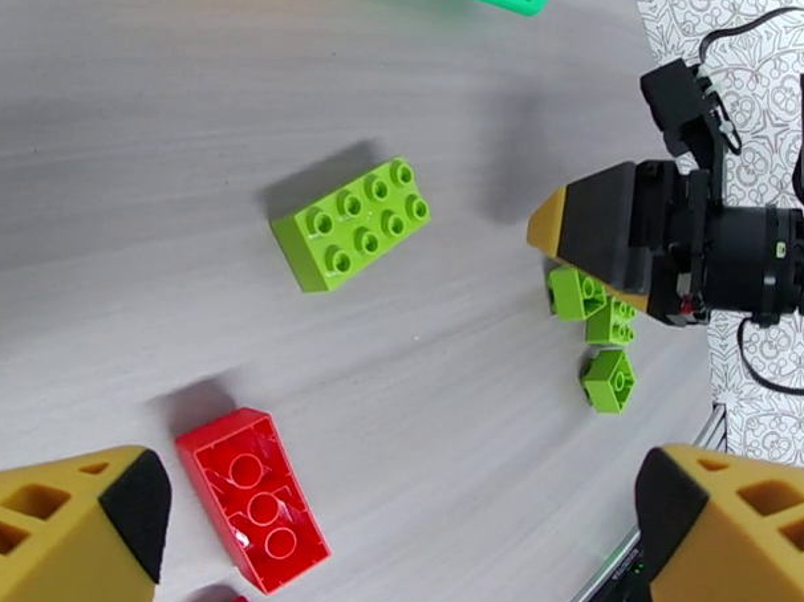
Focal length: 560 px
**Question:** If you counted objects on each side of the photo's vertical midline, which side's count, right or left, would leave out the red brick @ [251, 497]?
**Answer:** right

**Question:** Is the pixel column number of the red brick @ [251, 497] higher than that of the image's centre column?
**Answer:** no

